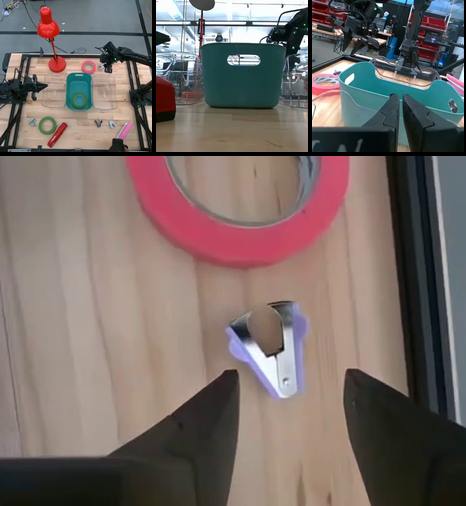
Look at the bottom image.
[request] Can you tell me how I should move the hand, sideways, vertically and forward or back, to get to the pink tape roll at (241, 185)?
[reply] It's 0.023 m to the left, 0.059 m up and 0.133 m forward.
